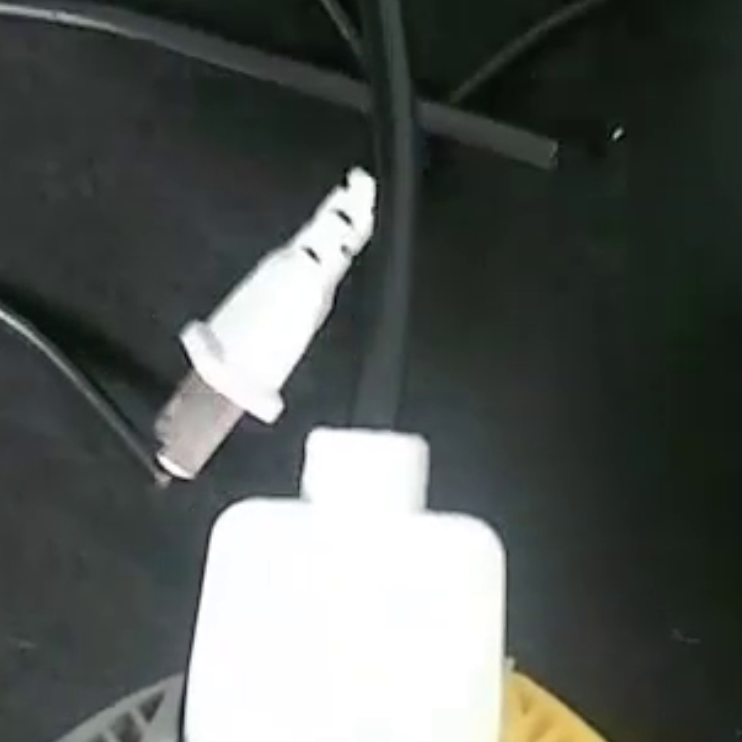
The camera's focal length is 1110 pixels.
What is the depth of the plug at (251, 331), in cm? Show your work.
Actual span: about 4.7 cm
Edge pixels: (178, 477), (312, 212)
Apparent span = sqrt((312 - 178)^2 + (477 - 212)^2) = 297 px
Distance from the camera = focal length * actual span / apparent span = 1110 * 4.7 / 297 = 17.6 cm
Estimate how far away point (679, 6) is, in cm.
16.4
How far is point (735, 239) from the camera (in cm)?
17.7
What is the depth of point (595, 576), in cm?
20.0
